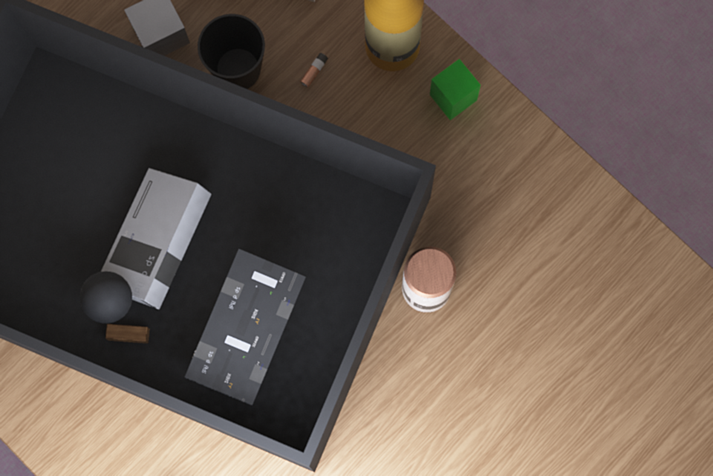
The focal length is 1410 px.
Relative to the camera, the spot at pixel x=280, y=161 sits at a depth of 6 feet.
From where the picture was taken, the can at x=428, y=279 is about 6 feet away.
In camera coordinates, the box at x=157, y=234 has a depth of 6 feet.
